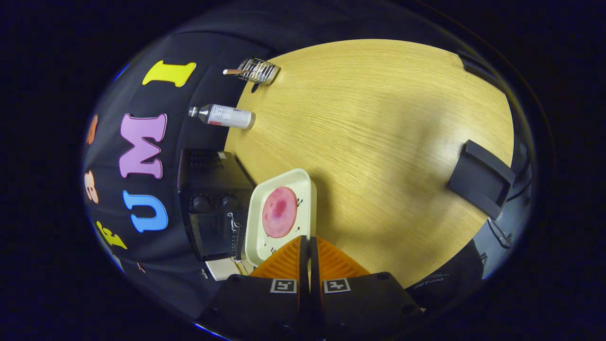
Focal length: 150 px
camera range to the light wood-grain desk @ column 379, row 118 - 17.4cm.
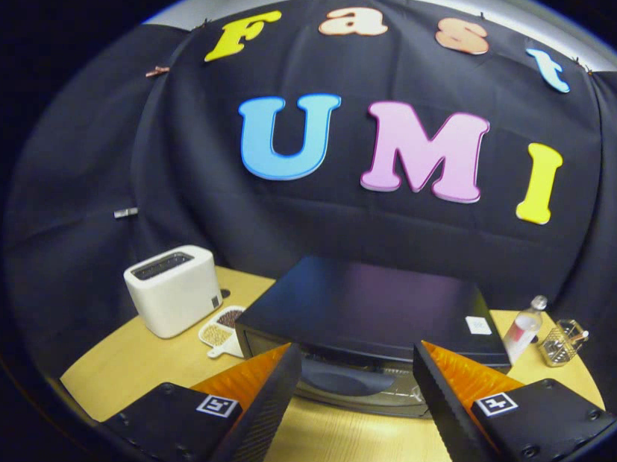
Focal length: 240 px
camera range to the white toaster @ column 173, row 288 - 41.9cm.
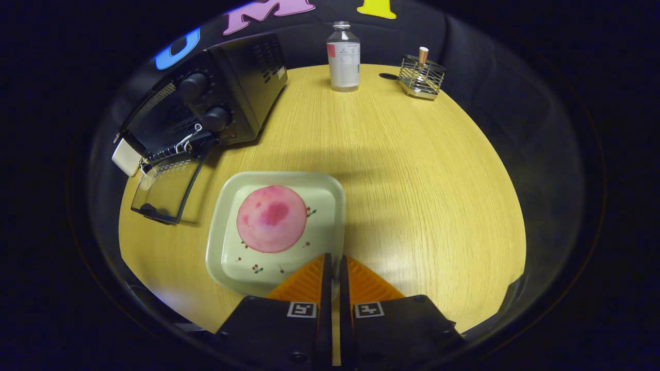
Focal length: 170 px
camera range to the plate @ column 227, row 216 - 17.5cm.
